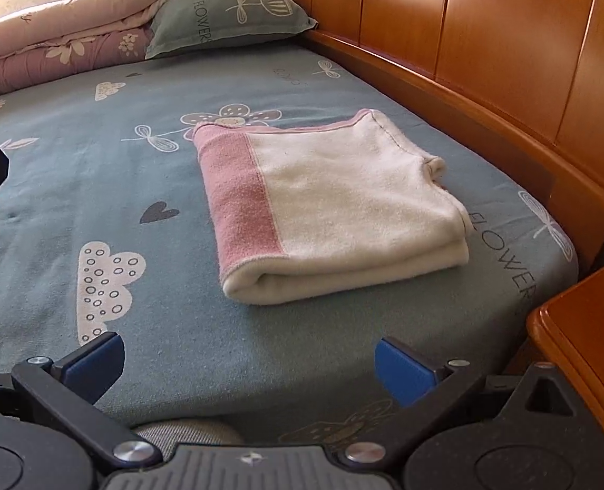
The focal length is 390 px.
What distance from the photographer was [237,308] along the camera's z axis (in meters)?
0.296

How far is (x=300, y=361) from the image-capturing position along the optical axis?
0.265 meters

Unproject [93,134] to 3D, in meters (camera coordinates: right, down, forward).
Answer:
(-0.328, -0.180, 0.547)

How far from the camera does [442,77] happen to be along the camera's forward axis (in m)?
0.558

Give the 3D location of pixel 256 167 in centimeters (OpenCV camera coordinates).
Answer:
(-4.1, -7.3, 36.0)

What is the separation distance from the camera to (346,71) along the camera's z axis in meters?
0.789

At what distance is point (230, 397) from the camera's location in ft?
0.796

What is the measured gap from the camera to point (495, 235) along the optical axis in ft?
1.221

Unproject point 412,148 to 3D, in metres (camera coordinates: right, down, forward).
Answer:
(0.115, -0.098, 0.382)

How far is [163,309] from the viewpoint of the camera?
11.50 inches

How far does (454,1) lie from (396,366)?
59.0cm

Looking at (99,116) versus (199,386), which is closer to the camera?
(199,386)

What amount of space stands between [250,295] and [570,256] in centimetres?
34.9

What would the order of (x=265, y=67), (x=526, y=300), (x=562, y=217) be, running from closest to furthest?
(x=526, y=300) → (x=562, y=217) → (x=265, y=67)

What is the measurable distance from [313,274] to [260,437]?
128mm

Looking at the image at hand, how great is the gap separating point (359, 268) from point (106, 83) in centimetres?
76.3

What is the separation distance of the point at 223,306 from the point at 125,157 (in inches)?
12.00

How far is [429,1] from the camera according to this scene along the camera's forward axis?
53.6 cm

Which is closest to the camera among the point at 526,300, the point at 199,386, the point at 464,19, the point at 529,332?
the point at 199,386

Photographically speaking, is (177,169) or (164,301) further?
(177,169)

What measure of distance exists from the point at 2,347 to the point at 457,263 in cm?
39.1

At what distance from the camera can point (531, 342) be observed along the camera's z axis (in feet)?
0.956
